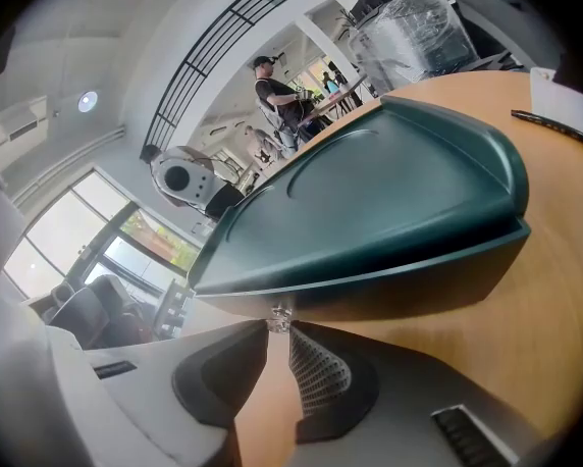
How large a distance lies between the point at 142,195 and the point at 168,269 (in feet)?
8.916

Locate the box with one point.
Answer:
[382, 207]

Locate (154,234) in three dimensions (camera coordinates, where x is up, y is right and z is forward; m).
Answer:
(0.037, -4.528, 4.033)

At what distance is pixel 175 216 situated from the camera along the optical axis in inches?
180.11

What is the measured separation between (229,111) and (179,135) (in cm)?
213.0

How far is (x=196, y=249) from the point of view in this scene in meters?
5.059

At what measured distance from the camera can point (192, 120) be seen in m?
3.567

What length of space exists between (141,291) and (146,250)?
1283mm

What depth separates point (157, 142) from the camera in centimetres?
388.5

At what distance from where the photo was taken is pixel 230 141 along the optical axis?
7577 millimetres

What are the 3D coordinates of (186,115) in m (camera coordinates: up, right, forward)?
(3.622, -3.104, 3.436)

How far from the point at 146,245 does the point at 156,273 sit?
38.98 inches

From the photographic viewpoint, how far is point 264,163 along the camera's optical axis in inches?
336.49

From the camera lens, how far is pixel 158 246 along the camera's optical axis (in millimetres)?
4021

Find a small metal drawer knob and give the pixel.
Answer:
(279, 313)

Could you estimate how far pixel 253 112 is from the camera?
6663 millimetres
